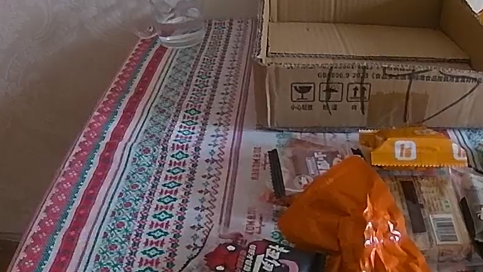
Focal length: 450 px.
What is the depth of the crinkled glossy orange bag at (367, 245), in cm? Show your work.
True span ≈ 5.8 cm
Opposite edges: (327, 271), (404, 222)
Span in the image = √((404 − 327)² + (271 − 222)²) = 91 px
Distance from the camera = focal length × true span ÷ span in the image = 450 × 5.8 ÷ 91 = 28.7 cm
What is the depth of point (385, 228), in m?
0.269
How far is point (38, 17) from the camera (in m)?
0.587
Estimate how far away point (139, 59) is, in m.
0.525
